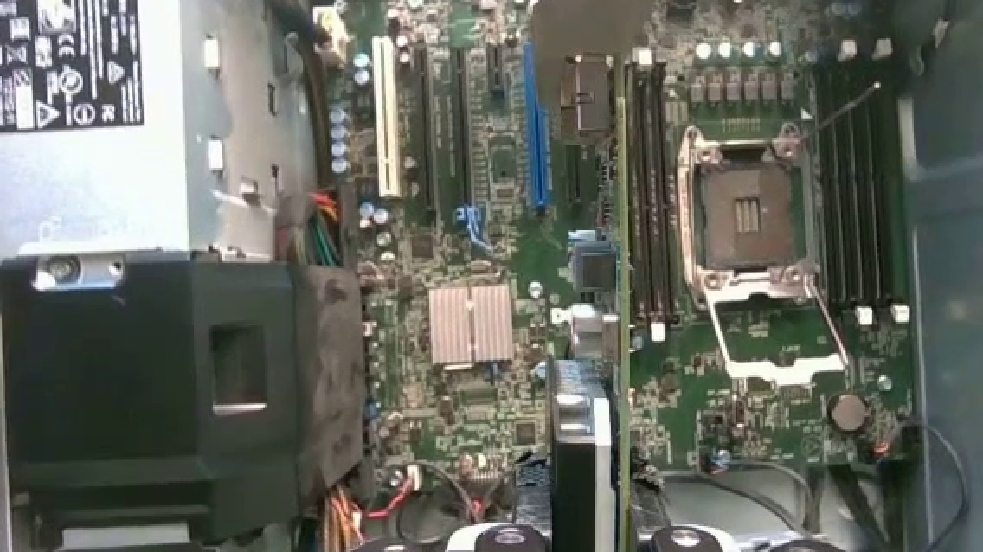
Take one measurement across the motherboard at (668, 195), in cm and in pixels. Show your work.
Physical size ≈ 30.3 cm
Edge pixels: (358, 222), (896, 176)
Size in the image = √((896 − 358)² + (222 − 176)²) = 540 px
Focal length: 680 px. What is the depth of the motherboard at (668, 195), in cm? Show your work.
Depth = focal length × physical size ÷ size in the image = 680 × 30.3 ÷ 540 = 38.2 cm
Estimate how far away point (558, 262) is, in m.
0.381
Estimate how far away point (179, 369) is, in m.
0.228
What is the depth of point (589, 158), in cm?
38.1
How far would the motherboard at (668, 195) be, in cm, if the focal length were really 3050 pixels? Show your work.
Depth = focal length × physical size ÷ size in the image = 3050 × 30.3 ÷ 540 = 171.1 cm
